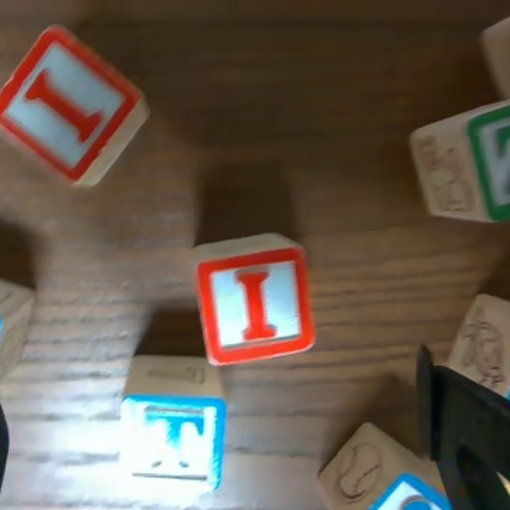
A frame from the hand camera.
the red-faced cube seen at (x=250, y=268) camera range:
13 centimeters
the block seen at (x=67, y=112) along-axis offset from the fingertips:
5 centimeters
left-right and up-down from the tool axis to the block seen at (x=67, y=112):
left: 3 centimeters / up: 6 centimeters
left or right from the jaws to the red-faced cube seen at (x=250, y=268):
right
